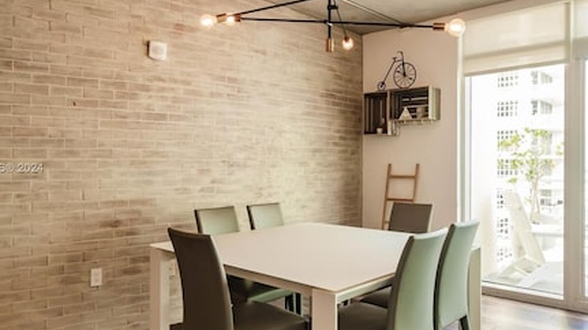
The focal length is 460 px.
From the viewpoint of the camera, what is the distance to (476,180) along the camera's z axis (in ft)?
15.1

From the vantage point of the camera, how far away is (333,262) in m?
2.40

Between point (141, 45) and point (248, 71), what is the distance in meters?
1.02

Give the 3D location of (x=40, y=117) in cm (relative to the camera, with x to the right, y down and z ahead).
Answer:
(-167, -31, 311)

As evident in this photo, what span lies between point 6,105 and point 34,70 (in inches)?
11.5

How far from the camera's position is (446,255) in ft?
7.78

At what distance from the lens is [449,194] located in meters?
4.58

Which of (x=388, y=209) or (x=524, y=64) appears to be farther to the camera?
(x=388, y=209)

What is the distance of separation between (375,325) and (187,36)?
271 cm

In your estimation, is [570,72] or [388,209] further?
[388,209]

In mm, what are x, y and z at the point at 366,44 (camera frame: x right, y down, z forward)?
(838, -1391, 5349)

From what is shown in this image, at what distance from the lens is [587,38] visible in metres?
3.83

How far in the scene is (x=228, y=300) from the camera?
2.12 metres

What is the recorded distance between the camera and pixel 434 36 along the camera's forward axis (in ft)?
15.3

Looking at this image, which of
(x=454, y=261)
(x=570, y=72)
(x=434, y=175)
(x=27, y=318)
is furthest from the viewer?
(x=434, y=175)

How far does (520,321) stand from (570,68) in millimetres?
2155

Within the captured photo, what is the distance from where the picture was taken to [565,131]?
3.95m

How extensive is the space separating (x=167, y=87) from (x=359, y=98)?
2438mm

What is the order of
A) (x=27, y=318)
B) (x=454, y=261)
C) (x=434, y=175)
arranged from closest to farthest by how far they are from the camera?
(x=454, y=261), (x=27, y=318), (x=434, y=175)

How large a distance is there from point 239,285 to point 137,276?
1006 millimetres

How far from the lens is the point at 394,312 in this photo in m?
2.06

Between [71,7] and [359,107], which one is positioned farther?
[359,107]

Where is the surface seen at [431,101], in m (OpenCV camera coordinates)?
(1.37, -0.63, 4.58)
